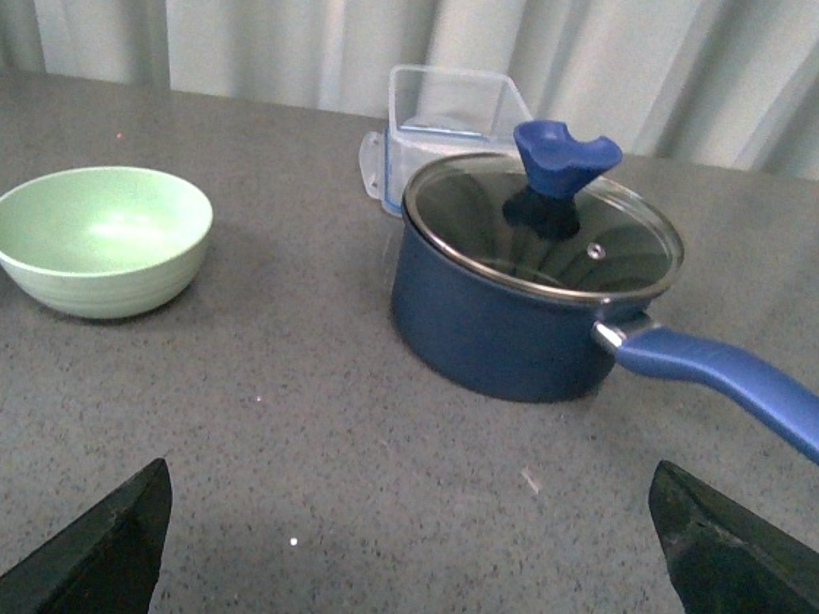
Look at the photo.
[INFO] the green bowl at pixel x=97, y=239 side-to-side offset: Left: 192 millimetres
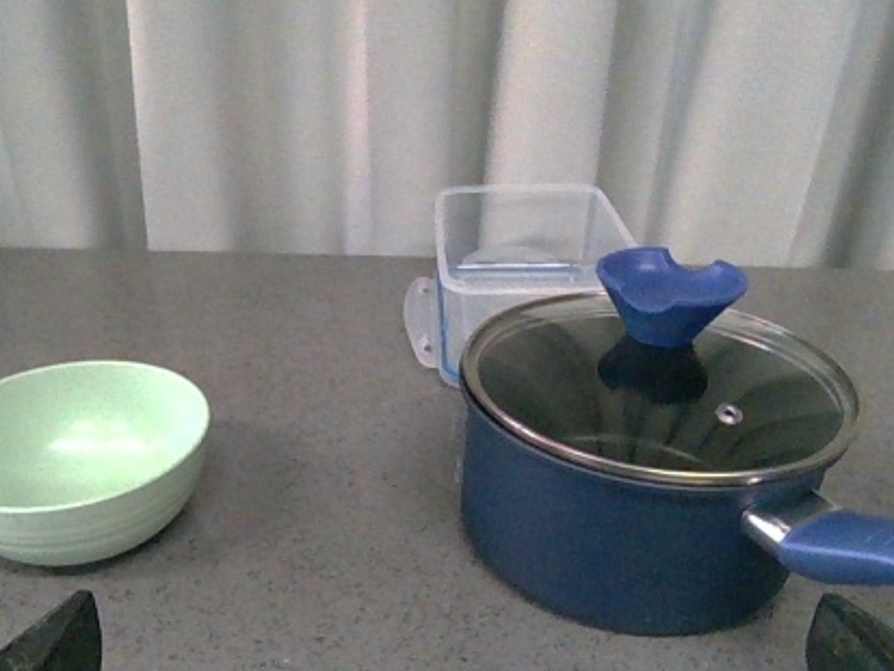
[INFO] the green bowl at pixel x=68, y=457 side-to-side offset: Left: 170 millimetres
